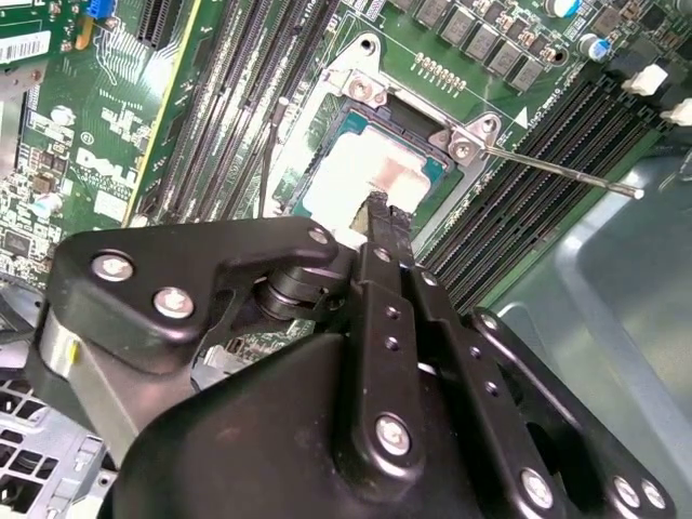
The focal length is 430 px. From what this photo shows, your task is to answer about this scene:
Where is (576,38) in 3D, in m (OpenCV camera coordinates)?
(0.082, -0.077, 0.150)

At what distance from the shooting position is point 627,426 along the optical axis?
13.6 cm

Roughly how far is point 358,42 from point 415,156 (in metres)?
0.047

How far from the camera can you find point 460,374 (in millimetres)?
86

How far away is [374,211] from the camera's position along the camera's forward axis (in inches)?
5.91

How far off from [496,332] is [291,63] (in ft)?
0.382

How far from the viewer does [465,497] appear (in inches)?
2.64

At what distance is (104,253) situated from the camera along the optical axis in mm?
72

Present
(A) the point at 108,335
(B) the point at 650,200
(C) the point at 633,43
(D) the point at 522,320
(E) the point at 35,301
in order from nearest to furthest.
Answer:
1. (A) the point at 108,335
2. (C) the point at 633,43
3. (B) the point at 650,200
4. (D) the point at 522,320
5. (E) the point at 35,301

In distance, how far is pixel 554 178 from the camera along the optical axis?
6.99 inches

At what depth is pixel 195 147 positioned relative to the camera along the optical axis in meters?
0.174

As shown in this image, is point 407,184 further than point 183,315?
Yes

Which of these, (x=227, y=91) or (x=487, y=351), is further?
(x=227, y=91)

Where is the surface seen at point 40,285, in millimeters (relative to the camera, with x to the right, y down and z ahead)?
(-160, 15, 224)

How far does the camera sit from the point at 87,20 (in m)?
0.142

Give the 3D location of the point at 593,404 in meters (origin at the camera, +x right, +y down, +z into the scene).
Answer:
(0.087, 0.052, 0.149)

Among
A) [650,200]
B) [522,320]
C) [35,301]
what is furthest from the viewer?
[35,301]

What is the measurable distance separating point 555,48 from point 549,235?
0.080 meters

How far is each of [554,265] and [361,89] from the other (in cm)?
11.8

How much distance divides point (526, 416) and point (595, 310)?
8.6cm

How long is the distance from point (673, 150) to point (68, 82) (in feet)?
0.773

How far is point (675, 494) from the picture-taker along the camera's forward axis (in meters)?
0.118
